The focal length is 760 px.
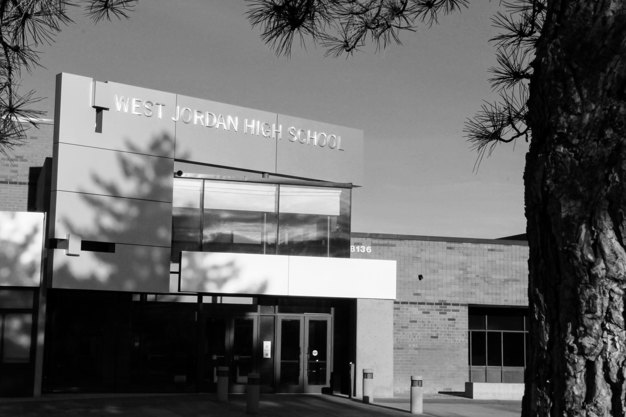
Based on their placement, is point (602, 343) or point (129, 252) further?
point (129, 252)

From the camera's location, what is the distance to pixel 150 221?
69.7ft

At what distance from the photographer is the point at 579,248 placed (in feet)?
8.19

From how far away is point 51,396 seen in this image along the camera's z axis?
65.6 ft

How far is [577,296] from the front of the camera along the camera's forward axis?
98.0 inches

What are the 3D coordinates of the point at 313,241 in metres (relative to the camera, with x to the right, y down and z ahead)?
(0.02, 0.99, 22.68)

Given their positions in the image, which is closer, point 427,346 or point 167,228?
point 167,228

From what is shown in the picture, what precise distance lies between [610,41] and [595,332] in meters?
0.97

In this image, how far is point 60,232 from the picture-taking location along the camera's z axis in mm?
19660

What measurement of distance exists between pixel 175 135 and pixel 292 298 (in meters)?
6.12

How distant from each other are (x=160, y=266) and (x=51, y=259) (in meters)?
3.00

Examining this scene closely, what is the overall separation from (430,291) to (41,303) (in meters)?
12.6

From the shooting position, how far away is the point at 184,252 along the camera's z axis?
69.3 ft

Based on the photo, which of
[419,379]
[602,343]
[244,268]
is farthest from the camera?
[244,268]

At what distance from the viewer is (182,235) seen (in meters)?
21.9

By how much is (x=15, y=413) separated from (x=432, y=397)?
12.6m

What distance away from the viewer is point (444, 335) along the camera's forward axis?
25666 millimetres

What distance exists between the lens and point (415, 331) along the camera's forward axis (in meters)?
25.4

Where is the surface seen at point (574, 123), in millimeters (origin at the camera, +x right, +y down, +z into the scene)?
(898, -292, 2600)

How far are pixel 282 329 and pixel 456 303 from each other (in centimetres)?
652

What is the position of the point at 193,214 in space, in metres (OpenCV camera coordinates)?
(-3.49, 0.16, 21.94)

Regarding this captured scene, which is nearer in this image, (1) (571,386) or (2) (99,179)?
(1) (571,386)

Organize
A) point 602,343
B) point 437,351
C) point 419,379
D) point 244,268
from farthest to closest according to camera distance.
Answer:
point 437,351 → point 244,268 → point 419,379 → point 602,343
